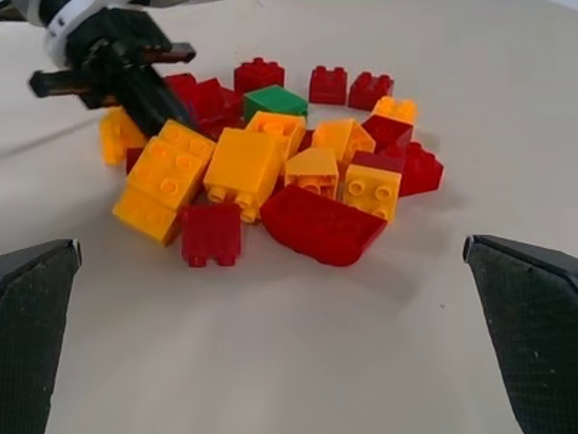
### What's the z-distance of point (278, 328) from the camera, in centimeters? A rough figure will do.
I'd say 27 cm.

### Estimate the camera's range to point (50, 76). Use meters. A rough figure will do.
The depth is 0.32 m.

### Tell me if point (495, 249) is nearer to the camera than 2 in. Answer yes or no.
no

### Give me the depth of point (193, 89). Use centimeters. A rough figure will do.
42 cm.

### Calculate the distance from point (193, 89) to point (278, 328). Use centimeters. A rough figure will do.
Best guess: 22 cm.

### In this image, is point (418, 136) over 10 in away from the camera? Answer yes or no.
yes

